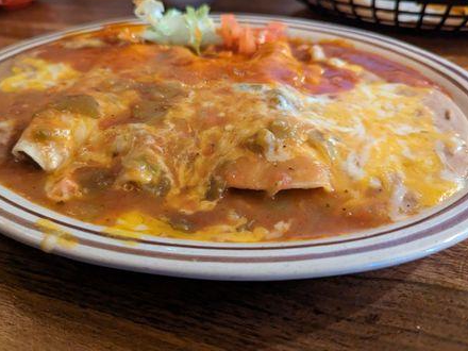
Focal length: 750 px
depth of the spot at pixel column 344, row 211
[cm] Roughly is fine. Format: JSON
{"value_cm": 44}

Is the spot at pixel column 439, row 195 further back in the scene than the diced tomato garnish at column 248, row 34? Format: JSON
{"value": false}

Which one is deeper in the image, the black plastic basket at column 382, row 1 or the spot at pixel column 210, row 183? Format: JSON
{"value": "black plastic basket at column 382, row 1"}

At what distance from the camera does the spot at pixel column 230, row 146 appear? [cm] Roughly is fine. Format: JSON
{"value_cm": 47}

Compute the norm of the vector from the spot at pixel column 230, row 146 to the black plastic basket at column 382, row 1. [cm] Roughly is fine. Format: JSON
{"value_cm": 26}

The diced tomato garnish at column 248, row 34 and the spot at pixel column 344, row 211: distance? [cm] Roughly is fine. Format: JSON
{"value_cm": 20}

